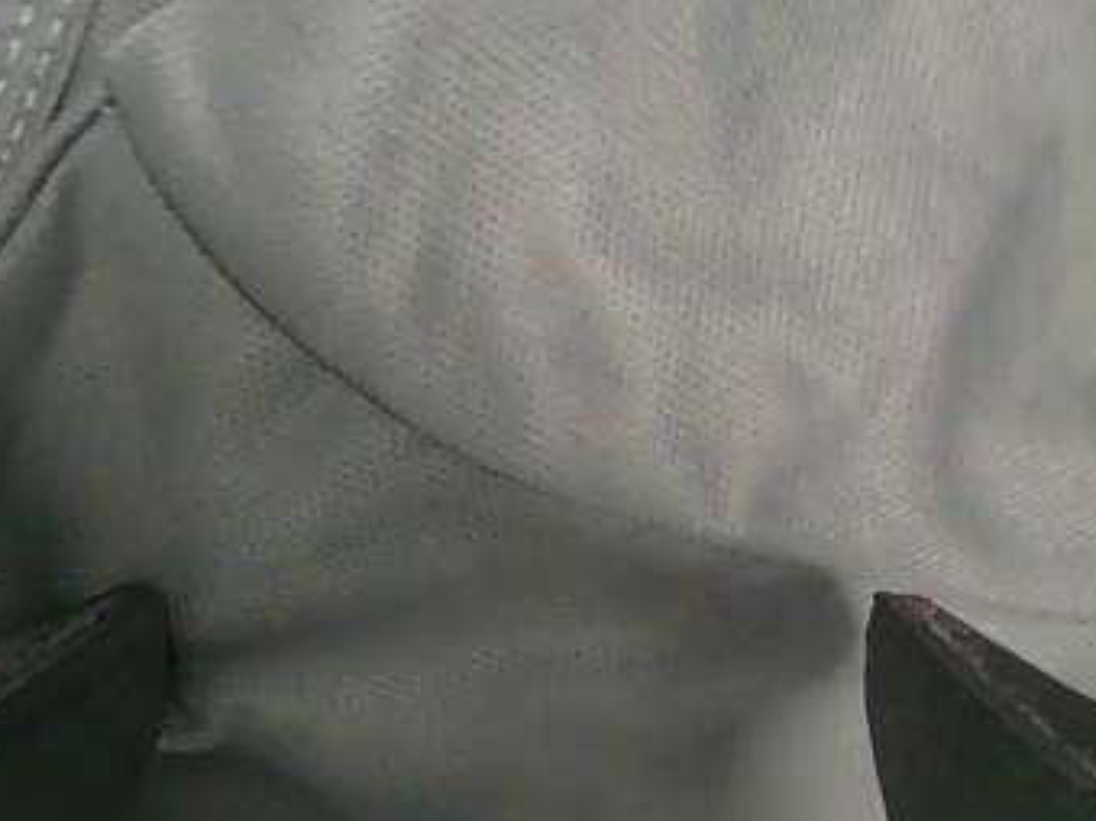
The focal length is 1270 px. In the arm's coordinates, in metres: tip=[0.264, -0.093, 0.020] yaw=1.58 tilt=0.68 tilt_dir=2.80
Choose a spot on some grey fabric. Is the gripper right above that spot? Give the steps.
Grey fabric: pixel (657, 176)
Spot straight below the gripper: (487, 592)
Gap right in the image ≈ 0.020 m
Gap up in the image ≈ 0.051 m
Image right, in the arm's axes = (cos(yaw), sin(yaw)) = (cos(1.58), sin(1.58)) = (-0.009, 1.000)
Image up, in the arm's axes = (-sin(yaw), cos(yaw)) = (-1.000, -0.009)
Move = gap right × image right + gap up × image up = 0.020 × (-0.009, 1.000) + 0.051 × (-1.000, -0.009) = (-0.051, 0.020) m
New position = tip + move = (0.264, -0.093) + (-0.051, 0.020) = (0.213, -0.073) m
Length of the move = √((-0.051)² + 0.020²) = 0.055 m
Lined up (within 0.02 m)? 0.055 ≥ 0.02, so no
